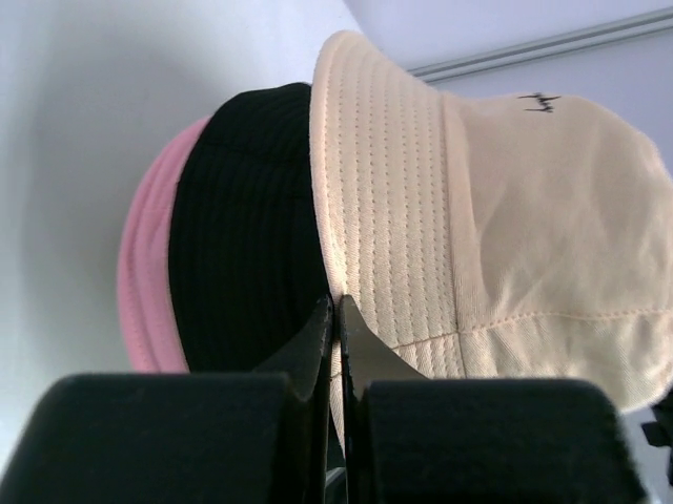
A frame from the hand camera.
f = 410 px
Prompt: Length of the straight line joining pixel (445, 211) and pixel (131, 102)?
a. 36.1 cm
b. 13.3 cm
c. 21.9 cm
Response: c

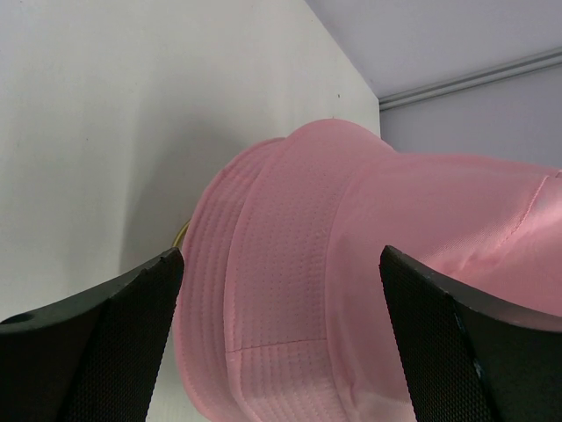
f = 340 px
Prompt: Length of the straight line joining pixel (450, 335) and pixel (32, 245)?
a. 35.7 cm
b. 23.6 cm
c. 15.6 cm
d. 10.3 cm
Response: b

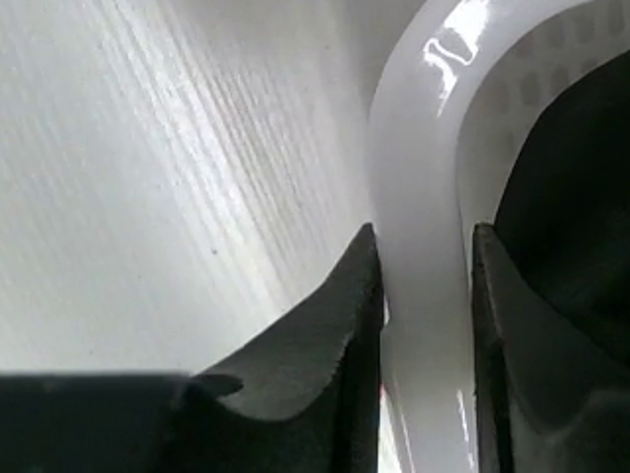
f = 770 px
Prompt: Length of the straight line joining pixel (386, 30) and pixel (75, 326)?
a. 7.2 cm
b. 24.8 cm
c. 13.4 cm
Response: c

